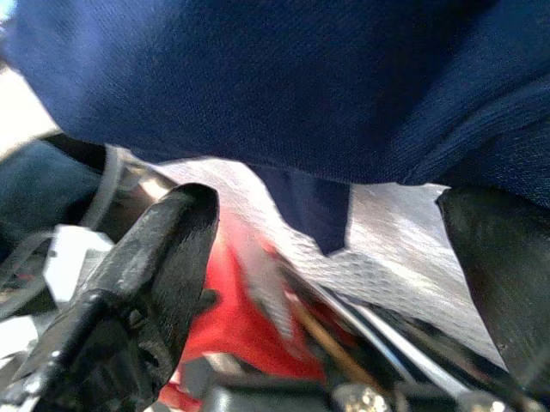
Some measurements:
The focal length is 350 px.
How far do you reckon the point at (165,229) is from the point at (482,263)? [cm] about 7.2 cm
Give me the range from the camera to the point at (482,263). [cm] about 8.2 cm
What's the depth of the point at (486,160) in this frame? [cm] about 8.2 cm
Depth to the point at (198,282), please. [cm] about 8.0 cm
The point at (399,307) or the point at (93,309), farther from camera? the point at (399,307)
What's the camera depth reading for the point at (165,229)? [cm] about 6.8 cm
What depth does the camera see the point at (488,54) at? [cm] about 6.6 cm
